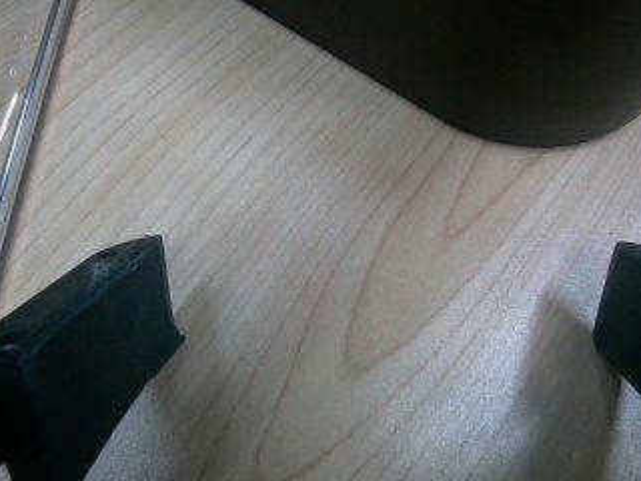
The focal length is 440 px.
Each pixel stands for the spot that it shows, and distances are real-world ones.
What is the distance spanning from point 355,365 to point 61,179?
0.292 feet

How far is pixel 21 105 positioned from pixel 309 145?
83 millimetres

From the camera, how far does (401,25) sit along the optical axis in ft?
0.34

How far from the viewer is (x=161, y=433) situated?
88 millimetres

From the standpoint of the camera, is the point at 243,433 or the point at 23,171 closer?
the point at 243,433

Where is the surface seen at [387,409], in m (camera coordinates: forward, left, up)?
(0.088, -0.014, -0.035)

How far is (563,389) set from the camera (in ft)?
0.29

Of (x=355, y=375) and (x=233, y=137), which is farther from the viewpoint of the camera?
(x=233, y=137)

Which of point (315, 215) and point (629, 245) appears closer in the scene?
point (629, 245)

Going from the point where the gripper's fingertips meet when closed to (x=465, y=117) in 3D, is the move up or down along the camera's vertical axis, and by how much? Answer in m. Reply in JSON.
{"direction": "up", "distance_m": 0.040}

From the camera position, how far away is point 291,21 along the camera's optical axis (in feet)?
0.43

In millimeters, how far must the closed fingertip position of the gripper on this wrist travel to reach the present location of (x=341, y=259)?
15

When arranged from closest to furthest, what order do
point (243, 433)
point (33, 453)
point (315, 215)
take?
point (33, 453) < point (243, 433) < point (315, 215)

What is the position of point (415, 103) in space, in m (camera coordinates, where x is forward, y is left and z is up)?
(0.119, -0.027, 0.038)

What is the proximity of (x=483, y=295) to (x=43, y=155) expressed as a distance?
11.9cm

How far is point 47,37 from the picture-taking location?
0.453 feet

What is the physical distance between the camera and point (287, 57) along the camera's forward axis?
131mm

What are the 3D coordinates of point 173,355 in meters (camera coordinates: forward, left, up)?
(0.094, 0.031, -0.025)

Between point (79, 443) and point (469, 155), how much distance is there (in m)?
0.10

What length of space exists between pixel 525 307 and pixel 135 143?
107 millimetres

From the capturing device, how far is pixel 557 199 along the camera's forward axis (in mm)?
106

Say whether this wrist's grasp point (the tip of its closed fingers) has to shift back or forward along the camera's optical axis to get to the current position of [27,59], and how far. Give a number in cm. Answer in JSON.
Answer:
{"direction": "forward", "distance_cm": 2.1}

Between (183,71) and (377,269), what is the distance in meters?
0.08

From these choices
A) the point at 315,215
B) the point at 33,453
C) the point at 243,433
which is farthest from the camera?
the point at 315,215

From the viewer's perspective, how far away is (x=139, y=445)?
0.09m

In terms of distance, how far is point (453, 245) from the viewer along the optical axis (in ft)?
0.34

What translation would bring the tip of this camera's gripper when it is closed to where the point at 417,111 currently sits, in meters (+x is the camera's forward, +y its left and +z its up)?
(0.007, -0.012, 0.044)
